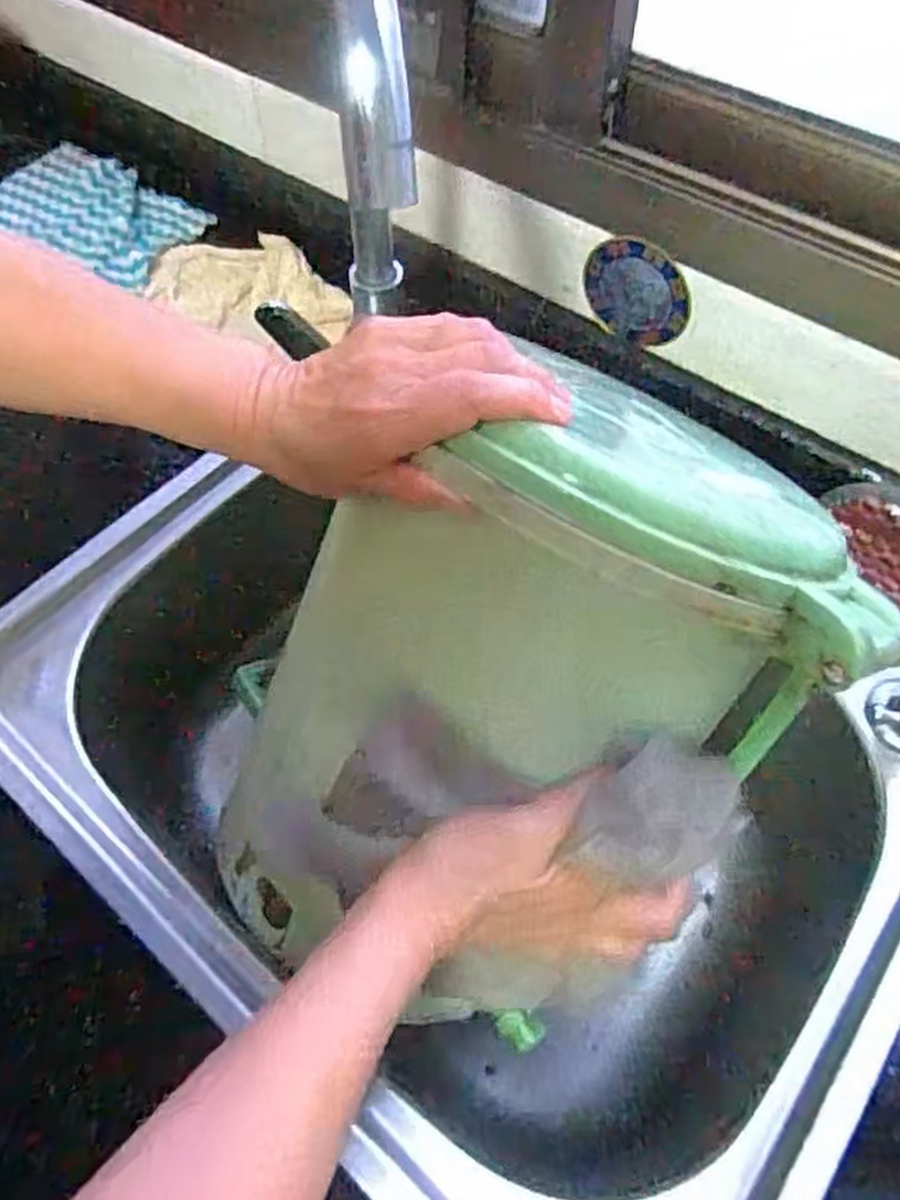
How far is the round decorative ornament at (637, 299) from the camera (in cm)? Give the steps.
Opposite edges: (637, 238), (637, 348)
Actual size ≈ 7.1 cm
Apparent size = 348 − 238 = 110 px
Focal length ≈ 830 px
Depth = focal length × actual size / apparent size = 830 × 7.1 / 110 = 53.6 cm
